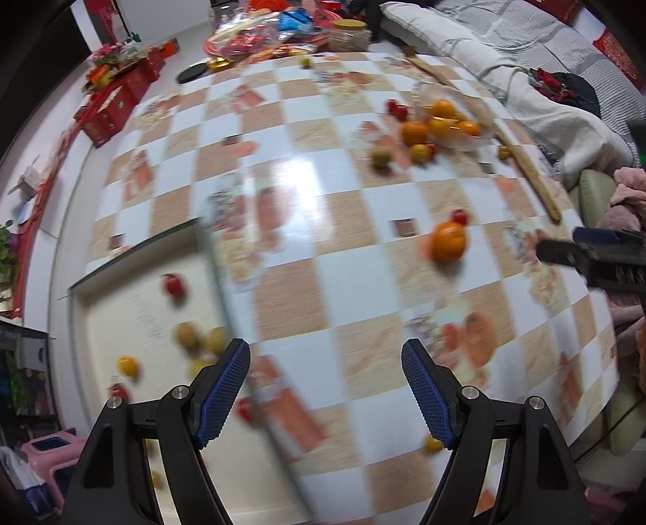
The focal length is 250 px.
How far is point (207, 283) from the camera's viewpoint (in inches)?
8.66

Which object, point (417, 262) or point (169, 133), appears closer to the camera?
point (417, 262)

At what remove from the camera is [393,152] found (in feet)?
0.888

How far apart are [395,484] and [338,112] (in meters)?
0.443

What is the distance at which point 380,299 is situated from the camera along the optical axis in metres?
0.218

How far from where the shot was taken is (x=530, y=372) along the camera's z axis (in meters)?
0.190

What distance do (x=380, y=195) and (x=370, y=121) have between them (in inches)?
5.07

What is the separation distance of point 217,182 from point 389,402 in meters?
0.294

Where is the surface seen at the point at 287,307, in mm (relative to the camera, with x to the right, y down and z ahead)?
(-33, 28, 217)

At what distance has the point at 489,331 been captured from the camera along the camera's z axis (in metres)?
0.207

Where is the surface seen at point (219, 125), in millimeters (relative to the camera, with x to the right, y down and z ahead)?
(-155, -220, 294)

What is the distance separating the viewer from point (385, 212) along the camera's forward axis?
24.5cm

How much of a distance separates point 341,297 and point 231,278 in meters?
0.105

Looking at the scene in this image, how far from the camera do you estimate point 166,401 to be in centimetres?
6.5

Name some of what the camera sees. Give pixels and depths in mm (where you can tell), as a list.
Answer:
- checkered table (323,282): 223 mm
- tray (81,323)
- small yellow fruit (433,443)

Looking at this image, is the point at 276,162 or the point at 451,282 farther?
the point at 276,162

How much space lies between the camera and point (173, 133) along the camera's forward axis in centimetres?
29.5

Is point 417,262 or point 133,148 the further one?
point 133,148
